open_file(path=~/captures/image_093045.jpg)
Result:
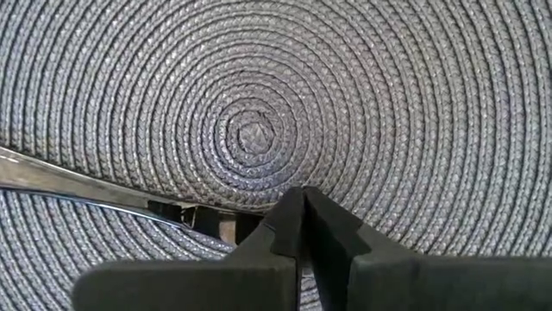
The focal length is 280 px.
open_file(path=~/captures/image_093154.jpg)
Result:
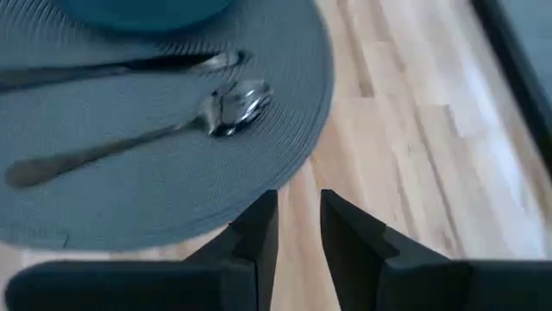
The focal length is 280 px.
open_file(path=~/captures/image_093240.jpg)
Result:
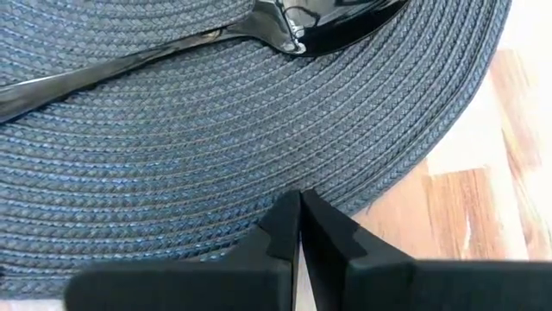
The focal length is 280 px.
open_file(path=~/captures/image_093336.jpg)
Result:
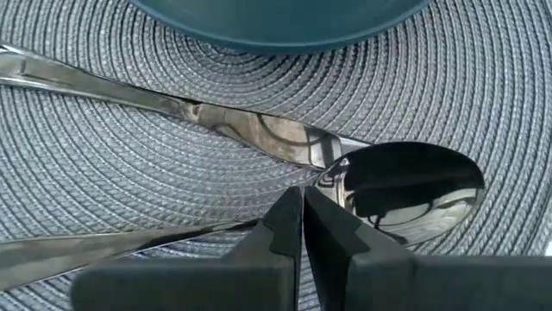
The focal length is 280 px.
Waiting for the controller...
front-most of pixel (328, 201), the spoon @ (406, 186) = pixel (328, 201)
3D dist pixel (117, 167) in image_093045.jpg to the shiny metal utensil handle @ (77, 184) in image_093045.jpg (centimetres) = 1.7
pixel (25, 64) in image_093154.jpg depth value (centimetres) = 22.1
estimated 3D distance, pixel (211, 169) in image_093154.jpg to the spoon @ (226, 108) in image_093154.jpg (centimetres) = 5.7
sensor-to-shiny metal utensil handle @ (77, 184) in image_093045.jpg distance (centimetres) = 11.2
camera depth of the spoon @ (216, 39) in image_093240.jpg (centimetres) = 10.6
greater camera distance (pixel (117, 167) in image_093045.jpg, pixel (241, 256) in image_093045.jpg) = pixel (117, 167) in image_093045.jpg
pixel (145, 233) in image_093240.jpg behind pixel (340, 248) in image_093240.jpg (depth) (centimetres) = 3.5
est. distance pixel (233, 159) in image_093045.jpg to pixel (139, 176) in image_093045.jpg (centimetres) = 4.0
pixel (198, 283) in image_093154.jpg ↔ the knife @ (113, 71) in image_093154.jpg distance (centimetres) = 25.3
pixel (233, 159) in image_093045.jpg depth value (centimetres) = 11.0
